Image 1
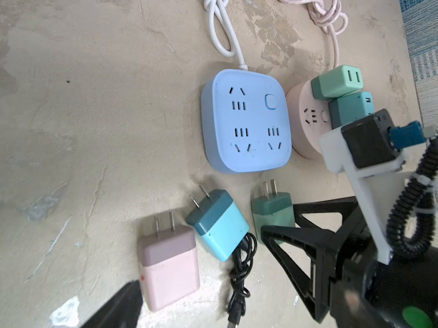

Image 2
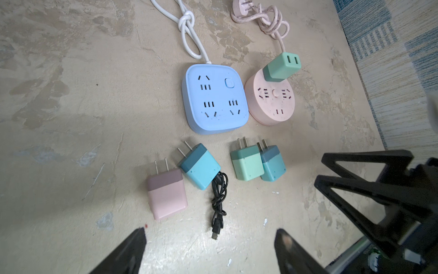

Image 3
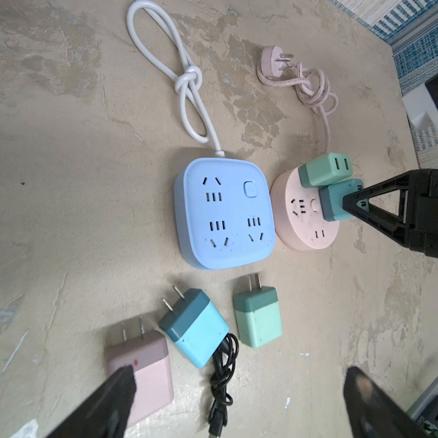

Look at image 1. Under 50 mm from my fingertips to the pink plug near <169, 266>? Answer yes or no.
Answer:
No.
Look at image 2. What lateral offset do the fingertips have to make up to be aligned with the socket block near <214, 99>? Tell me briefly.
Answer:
9 mm to the right, roughly.
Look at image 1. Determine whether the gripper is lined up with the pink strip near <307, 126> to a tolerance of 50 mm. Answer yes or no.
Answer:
No.
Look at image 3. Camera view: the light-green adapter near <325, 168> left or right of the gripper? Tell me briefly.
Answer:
The light-green adapter near <325, 168>? right.
